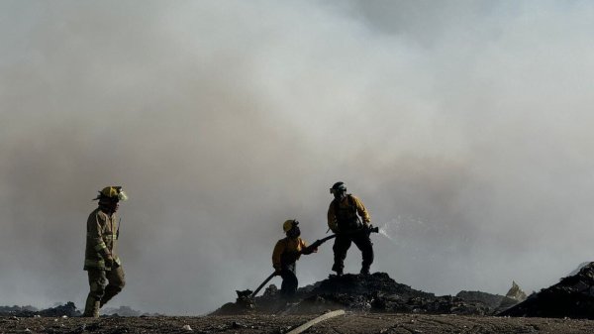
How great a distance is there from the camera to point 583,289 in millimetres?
15867

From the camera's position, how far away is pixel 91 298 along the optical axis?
44.5 feet

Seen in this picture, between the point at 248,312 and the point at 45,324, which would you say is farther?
the point at 248,312

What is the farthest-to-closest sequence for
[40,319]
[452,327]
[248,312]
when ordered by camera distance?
[248,312]
[40,319]
[452,327]

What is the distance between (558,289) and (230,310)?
9.58m

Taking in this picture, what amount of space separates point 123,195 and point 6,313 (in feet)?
60.4

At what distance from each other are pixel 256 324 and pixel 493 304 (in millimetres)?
15787

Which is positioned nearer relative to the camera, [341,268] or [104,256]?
[104,256]

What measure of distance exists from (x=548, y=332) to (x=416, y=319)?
1.99 metres

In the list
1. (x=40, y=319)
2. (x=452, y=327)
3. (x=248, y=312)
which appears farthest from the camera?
(x=248, y=312)

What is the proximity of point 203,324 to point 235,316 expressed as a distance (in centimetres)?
152

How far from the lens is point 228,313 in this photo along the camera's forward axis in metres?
21.7

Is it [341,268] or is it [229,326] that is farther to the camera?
[341,268]

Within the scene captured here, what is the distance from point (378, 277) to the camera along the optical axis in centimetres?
2341

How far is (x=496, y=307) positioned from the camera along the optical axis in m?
22.0

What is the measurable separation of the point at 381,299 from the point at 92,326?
10060 millimetres

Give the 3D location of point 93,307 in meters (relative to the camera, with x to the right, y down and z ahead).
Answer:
(-3.72, 2.57, 13.54)

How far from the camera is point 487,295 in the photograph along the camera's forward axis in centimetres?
2688

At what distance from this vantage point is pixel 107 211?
1380 centimetres

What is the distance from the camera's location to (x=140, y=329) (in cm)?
1134

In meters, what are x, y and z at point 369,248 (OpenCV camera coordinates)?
(2.12, 2.37, 21.59)

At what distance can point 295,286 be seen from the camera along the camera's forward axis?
2081 centimetres

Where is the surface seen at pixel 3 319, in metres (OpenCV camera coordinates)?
(-5.06, 2.63, 12.78)
